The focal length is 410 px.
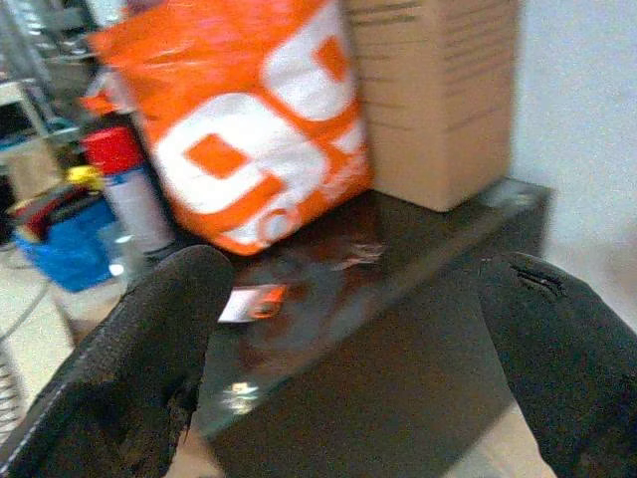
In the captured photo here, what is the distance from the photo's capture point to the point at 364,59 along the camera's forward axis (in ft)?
1.872

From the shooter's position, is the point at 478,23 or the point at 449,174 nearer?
the point at 478,23

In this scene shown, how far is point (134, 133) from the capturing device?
0.571 m

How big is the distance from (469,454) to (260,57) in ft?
2.808

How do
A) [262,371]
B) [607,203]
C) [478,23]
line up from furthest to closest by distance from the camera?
[607,203]
[478,23]
[262,371]

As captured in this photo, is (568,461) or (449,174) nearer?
(568,461)

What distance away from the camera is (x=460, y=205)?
0.605 meters

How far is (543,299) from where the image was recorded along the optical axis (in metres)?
0.075

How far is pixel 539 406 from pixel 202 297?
0.070m

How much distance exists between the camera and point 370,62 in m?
0.564

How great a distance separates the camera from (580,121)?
54.3 centimetres

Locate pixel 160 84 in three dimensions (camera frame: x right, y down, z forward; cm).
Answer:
(-18.7, -18.5, 47.4)

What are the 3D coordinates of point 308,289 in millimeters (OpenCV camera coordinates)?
(-15, 60, 508)

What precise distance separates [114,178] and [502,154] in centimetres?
58.1

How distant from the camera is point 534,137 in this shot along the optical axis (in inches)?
23.73

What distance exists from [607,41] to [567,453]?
1.901 feet

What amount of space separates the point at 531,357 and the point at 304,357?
0.366 metres

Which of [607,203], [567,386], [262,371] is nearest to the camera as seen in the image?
[567,386]

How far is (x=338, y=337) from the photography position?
0.436m

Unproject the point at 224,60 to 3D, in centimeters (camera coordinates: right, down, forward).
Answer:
(-11.1, -21.2, 47.1)

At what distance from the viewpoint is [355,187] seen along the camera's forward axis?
654 mm

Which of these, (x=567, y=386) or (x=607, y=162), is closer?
(x=567, y=386)

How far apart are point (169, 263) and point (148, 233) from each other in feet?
1.952
